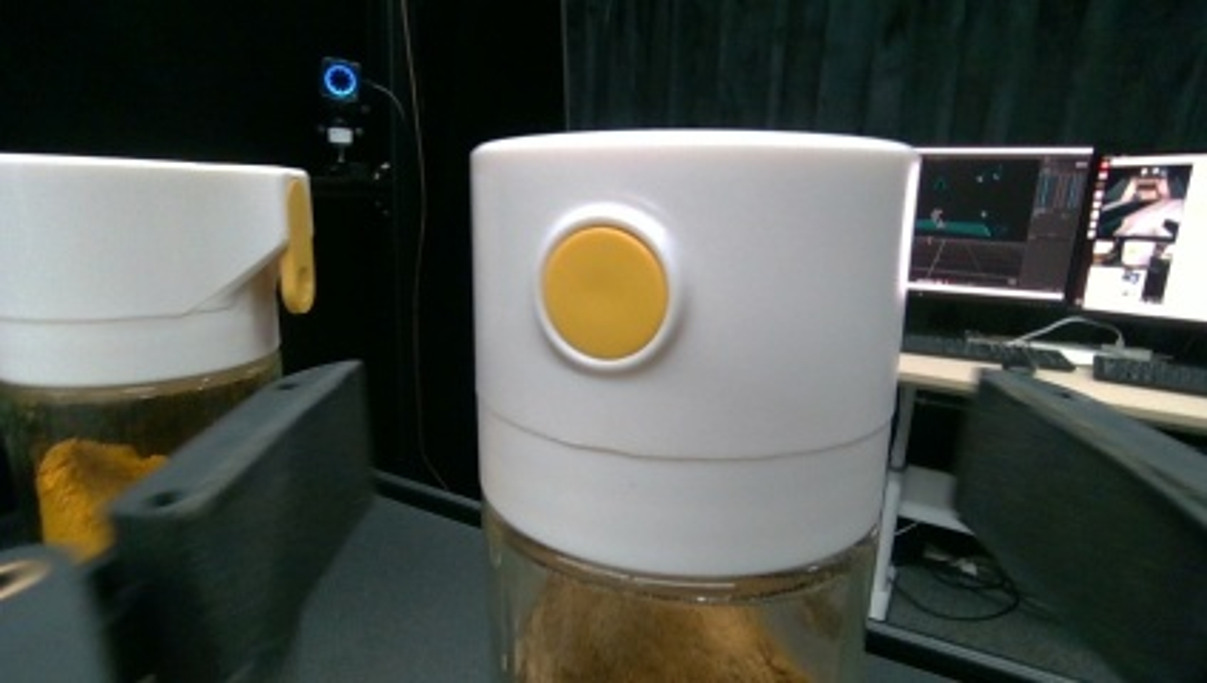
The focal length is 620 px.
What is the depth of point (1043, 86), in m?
1.420
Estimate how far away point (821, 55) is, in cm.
168.7
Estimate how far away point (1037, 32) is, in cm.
140.8
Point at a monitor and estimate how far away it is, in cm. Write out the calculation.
Pixel: (1000, 217)
Endpoints: (993, 298), (1006, 148)
Size in the image = √((1006 − 993)² + (298 − 148)²) = 151 px
Actual size ≈ 34.2 cm
Distance from the camera = focal length × actual size ÷ size in the image = 620 × 34.2 ÷ 151 = 140.4 cm
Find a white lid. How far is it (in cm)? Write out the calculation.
Pixel: (143, 243)
Endpoints: (156, 163), (156, 379)
Size in the image = 379 − 163 = 216 px
Actual size ≈ 4.1 cm
Distance from the camera = focal length × actual size ÷ size in the image = 620 × 4.1 ÷ 216 = 11.8 cm
